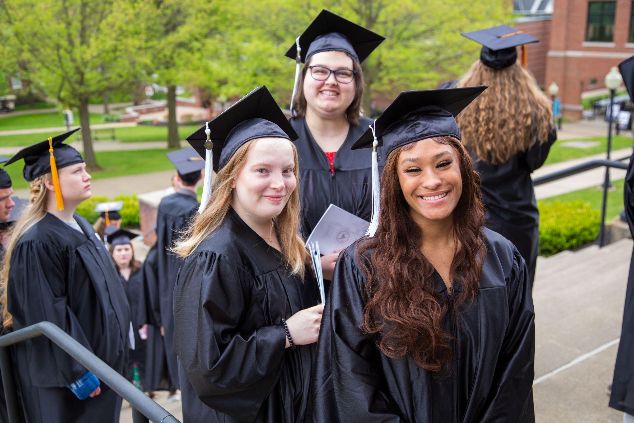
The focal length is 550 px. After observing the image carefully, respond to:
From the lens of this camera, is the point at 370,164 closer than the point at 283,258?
No

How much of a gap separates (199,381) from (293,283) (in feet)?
1.76

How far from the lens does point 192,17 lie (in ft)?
59.9

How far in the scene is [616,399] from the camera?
292 centimetres

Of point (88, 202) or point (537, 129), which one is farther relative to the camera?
point (88, 202)

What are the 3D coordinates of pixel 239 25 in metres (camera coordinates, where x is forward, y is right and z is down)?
(18.52, -2.59, -6.23)

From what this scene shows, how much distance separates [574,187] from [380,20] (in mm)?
6579

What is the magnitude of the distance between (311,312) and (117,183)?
15404 millimetres

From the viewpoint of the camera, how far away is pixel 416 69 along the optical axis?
1602 centimetres

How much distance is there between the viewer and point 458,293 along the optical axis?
193cm

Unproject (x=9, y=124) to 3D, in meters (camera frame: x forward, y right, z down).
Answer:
(31.88, -17.75, -5.03)

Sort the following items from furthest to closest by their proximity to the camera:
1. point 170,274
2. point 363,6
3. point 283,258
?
point 363,6, point 170,274, point 283,258

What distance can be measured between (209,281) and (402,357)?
0.73m

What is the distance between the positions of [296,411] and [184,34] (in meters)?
17.4

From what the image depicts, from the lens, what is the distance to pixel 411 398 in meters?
1.91

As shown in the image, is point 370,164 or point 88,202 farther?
point 88,202

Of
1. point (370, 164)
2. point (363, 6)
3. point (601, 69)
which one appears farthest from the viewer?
point (601, 69)

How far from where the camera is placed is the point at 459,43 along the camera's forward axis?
49.1 ft

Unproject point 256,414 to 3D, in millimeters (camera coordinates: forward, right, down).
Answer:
(2129, -234, 781)

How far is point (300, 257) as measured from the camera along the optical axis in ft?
7.66

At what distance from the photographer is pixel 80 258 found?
10.2 feet

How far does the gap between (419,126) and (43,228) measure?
85.8 inches

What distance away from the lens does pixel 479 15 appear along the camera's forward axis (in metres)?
14.6
